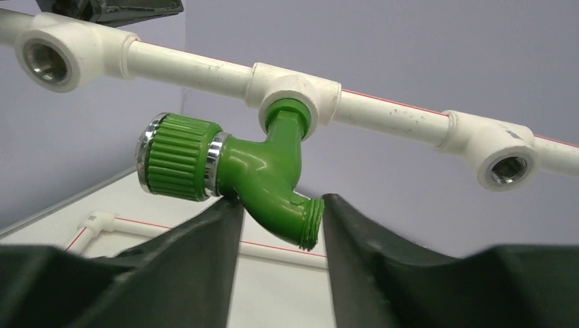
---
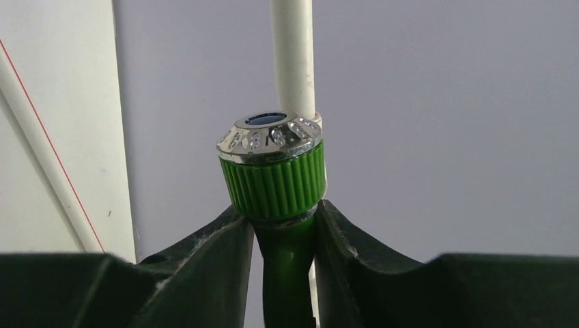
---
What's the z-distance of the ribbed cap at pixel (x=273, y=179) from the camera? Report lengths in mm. 97 mm
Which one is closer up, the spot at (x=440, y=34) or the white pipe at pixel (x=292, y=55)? the white pipe at pixel (x=292, y=55)
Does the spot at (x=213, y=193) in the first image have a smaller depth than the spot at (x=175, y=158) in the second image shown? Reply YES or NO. YES
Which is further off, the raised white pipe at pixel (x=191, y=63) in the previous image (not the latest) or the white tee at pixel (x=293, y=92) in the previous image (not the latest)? the raised white pipe
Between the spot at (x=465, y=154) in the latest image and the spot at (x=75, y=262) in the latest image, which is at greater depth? the spot at (x=465, y=154) in the latest image
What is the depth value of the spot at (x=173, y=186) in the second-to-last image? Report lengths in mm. 123 mm
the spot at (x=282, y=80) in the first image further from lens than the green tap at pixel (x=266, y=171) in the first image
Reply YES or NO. YES
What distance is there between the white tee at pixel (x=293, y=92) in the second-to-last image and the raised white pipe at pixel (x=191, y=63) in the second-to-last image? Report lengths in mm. 79 mm
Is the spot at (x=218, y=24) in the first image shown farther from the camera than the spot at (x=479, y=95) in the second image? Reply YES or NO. YES
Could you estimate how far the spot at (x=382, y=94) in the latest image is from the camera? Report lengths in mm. 591 mm
